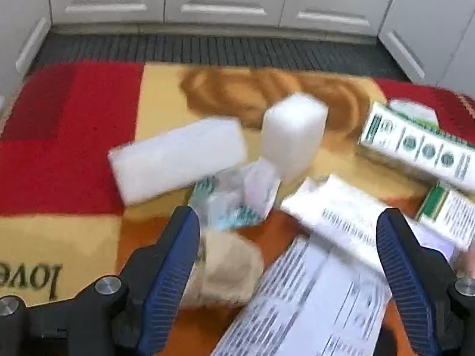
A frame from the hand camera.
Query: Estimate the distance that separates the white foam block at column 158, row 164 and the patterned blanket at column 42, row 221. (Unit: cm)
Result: 10.3 centimetres
